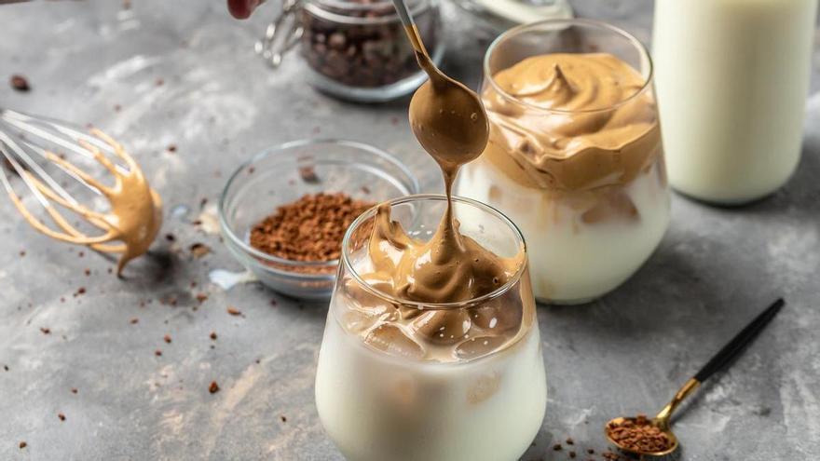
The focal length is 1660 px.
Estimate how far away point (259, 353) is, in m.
0.714
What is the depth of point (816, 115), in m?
0.840
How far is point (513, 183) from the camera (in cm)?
68.9
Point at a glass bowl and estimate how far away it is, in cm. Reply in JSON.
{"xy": [290, 186], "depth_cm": 81.1}
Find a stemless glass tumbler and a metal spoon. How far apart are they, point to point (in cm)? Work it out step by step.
Stemless glass tumbler: pixel (573, 162), depth ≈ 67.0 cm
Metal spoon: pixel (699, 378), depth ≈ 69.2 cm
Difference across the image ≈ 10.5 cm
Depth difference = 69.2 - 67.0 = 2.2 cm
Straight-line distance = √(difference across the image² + depth difference²) = √(10.5² + 2.2²) = 10.7 cm
